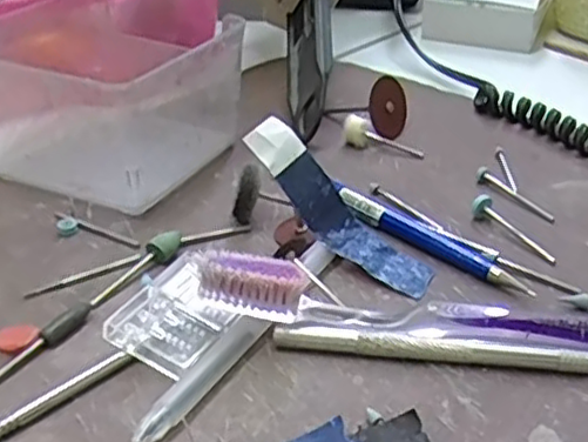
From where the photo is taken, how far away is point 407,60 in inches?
19.09

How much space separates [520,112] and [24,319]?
0.877ft

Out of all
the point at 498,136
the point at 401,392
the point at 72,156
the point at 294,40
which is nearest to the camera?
the point at 401,392

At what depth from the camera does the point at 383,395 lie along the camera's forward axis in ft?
0.788

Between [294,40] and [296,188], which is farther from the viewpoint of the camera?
[294,40]

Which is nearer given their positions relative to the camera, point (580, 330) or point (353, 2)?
point (580, 330)

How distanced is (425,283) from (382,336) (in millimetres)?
43

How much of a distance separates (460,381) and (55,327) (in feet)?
0.448

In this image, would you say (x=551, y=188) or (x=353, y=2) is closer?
(x=551, y=188)

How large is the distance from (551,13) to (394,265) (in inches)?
12.91

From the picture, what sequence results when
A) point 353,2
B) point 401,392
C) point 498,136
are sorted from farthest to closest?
point 353,2 → point 498,136 → point 401,392

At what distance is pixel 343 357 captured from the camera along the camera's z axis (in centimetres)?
25.4

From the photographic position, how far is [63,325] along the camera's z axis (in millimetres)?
265

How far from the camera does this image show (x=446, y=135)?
1.287ft

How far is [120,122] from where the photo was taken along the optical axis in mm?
305

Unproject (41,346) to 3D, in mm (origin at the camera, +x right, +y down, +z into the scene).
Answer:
(-82, 41, 260)

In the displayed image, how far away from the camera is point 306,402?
0.238 m

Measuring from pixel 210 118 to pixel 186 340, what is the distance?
0.138 m

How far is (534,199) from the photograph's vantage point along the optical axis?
1.105 feet

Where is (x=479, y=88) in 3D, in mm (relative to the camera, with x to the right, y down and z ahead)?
(105, -75, 421)

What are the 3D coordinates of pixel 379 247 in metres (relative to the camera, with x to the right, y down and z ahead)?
(0.034, 0.011, 0.300)

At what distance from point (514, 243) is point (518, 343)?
70mm

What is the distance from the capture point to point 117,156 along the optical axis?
0.312m
